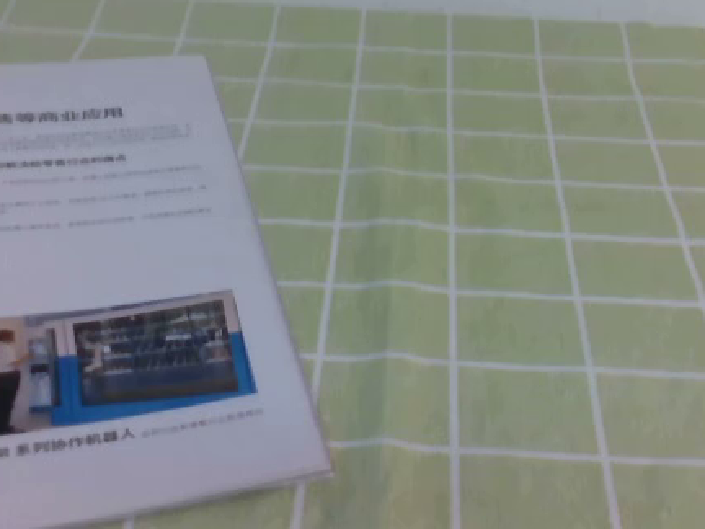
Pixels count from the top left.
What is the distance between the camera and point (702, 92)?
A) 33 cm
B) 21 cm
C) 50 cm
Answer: C) 50 cm
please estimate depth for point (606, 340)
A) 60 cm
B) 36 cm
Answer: B) 36 cm
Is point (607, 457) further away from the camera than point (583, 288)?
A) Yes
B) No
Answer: B) No
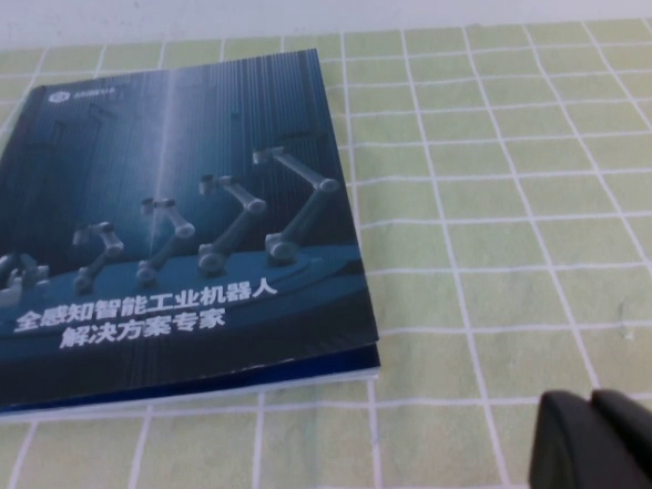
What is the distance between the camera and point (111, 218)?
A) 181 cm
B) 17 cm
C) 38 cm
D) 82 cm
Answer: C) 38 cm
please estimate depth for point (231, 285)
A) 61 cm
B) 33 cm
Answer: B) 33 cm
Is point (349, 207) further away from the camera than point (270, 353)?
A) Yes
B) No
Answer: A) Yes
